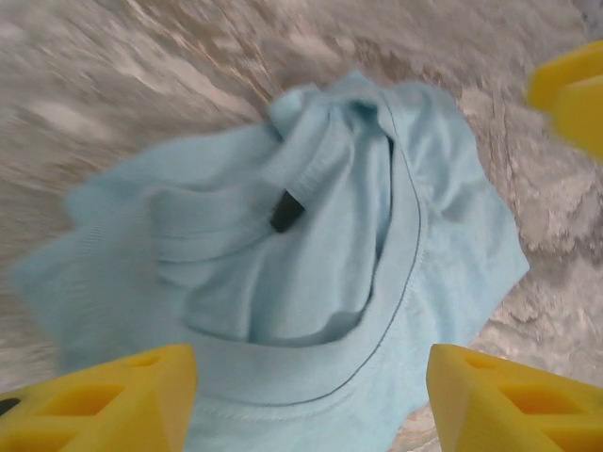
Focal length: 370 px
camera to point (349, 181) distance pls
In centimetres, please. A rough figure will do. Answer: 18 centimetres
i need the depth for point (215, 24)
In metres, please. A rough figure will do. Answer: 0.21 metres
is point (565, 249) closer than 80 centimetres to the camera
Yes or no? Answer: yes
